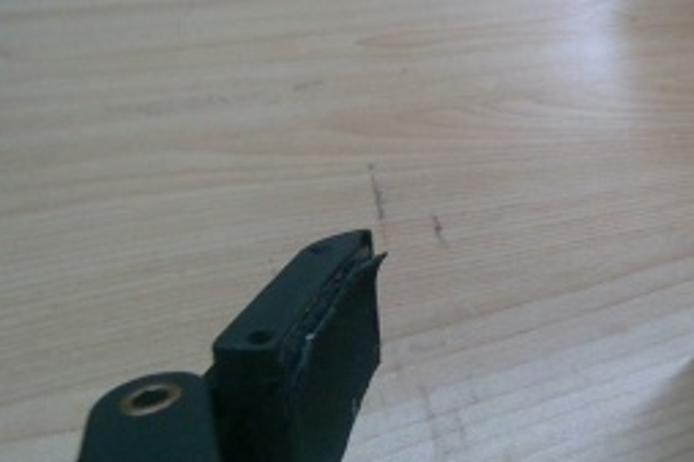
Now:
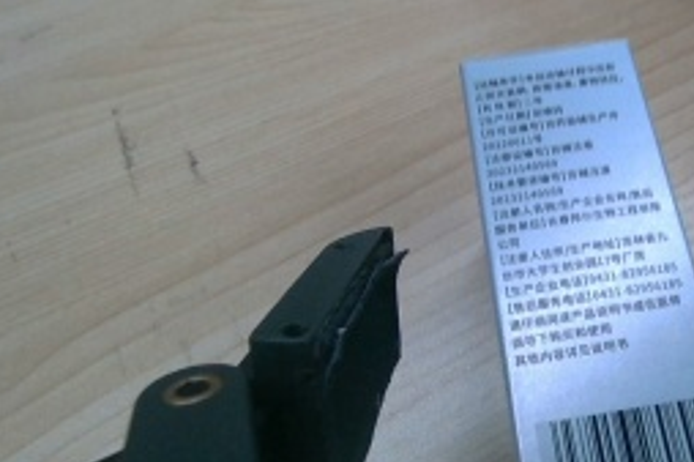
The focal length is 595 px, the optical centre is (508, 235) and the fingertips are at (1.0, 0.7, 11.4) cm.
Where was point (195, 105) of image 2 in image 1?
[441, 177]
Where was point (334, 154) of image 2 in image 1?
[563, 249]
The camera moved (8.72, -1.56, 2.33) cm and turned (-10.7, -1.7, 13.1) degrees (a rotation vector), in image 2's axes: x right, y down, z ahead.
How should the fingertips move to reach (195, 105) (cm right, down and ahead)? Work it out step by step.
In image 1: (441, 177)
Lens distortion: small
Corrected for the turn = (441, 177) rotated by (10.7, 1.7, -13.1) degrees = (432, 78)
Disparity in x = 432 - 195 = 237 px
Pixels from centre = 432 - 508 = -76 px
Depth = (focal length * move right - pixels from centre * move ahead) / disparity = (595 * 8.72 - (-76) * 2.33) / 237 = (5188.4 - (-177.08)) / 237 = 5365.48 / 237 = 22.6 cm
Right of the camera ~ -12.0 cm
Down from the camera ~ -5.0 cm
From the fingertips = (right, down, depth) - fingertips = (-12.0, -5.0, 22.6) - (1.0, 0.7, 11.4) = (-13.0, -5.7, 11.2) cm
Between the fingers? no
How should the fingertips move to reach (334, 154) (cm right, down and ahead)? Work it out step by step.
In image 1: (563, 249)
Lens distortion: small
Corrected for the turn = (563, 249) rotated by (10.7, 1.7, -13.1) degrees = (571, 123)
Disparity in x = 571 - 334 = 237 px
Pixels from centre = 571 - 508 = 63 px
Depth = (focal length * move right - pixels from centre * move ahead) / disparity = (595 * 8.72 - 63 * 2.33) / 237 = (5188.4 - 146.79) / 237 = 5041.61 / 237 = 21.3 cm
Right of the camera = (x - centre x) * depth / focal length = (334 - 508) * 21.3 / 595 = -6.2 cm
Down from the camera = (y - centre y) * depth / focal length = (154 - 235) * 21.3 / 595 = -2.9 cm
From the fingertips = (right, down, depth) - fingertips = (-6.2, -2.9, 21.3) - (1.0, 0.7, 11.4) = (-7.2, -3.6, 9.9) cm
Between the fingers? no
